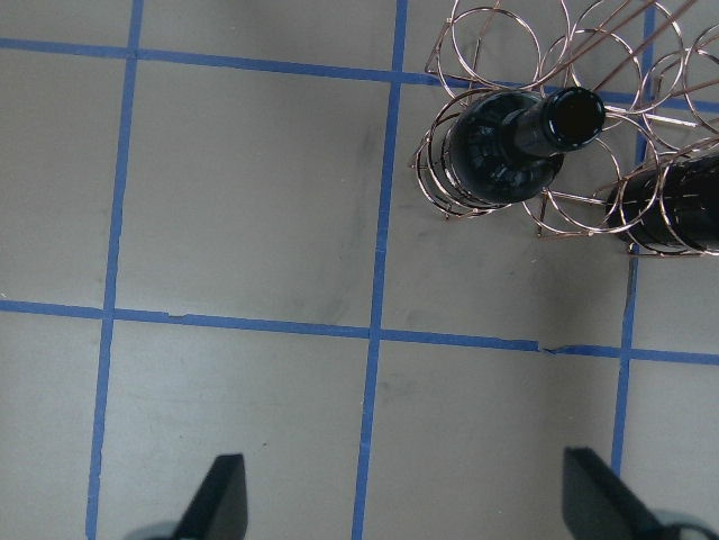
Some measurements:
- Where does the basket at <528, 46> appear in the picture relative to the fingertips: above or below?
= above
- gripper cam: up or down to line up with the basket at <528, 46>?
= up
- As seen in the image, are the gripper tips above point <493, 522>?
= yes
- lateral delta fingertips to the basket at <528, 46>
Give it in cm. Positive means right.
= 14.1
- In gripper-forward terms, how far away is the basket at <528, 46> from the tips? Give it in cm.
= 34.3
